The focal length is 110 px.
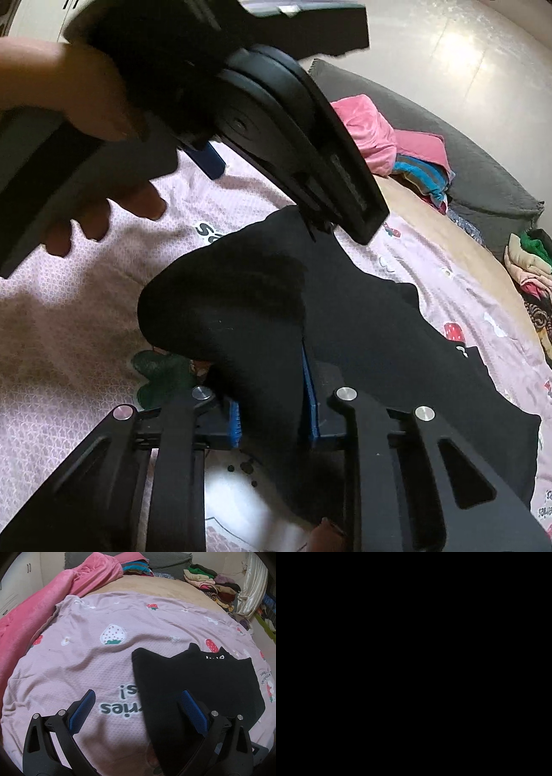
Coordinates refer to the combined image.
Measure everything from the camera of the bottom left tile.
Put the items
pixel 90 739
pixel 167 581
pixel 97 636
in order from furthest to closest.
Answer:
1. pixel 167 581
2. pixel 97 636
3. pixel 90 739

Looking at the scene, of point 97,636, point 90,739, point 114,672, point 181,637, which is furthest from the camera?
point 181,637

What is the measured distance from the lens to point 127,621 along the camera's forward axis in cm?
27.1

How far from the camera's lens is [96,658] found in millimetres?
189

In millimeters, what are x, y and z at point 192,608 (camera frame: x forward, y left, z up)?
(422, -269, 260)

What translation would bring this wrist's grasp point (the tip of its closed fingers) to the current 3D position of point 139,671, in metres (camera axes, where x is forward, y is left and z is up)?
(0.043, -0.003, 0.019)

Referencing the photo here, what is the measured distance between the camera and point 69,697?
0.14 metres

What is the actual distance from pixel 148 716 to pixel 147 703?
0.066ft

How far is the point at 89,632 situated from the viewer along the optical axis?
0.774 ft

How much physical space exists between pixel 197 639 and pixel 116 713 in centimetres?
28.4

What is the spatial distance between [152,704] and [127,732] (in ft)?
0.19

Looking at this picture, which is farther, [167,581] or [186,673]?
[167,581]

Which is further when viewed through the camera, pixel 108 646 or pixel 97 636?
pixel 97 636

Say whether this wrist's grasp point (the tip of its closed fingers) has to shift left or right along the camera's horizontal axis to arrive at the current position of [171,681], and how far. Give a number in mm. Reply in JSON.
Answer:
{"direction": "right", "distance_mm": 57}

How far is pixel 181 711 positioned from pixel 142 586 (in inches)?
32.33

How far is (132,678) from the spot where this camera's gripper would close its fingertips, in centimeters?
5.6

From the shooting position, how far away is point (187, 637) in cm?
27.4

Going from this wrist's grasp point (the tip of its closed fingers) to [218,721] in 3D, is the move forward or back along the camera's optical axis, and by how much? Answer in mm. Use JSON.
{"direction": "back", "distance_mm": 78}

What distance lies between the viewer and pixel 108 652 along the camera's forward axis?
0.657ft

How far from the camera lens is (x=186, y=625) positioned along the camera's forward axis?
1.034 ft

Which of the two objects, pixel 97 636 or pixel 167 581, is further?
pixel 167 581

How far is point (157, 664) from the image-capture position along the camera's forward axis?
0.18 meters

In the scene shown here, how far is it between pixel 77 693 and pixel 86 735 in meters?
0.07

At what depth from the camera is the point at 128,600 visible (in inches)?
14.79

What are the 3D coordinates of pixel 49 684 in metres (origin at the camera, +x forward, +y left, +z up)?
(0.148, 0.170, -0.045)

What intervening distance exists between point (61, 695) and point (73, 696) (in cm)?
2.7

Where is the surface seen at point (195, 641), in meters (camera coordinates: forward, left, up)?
(0.267, -0.165, 0.056)
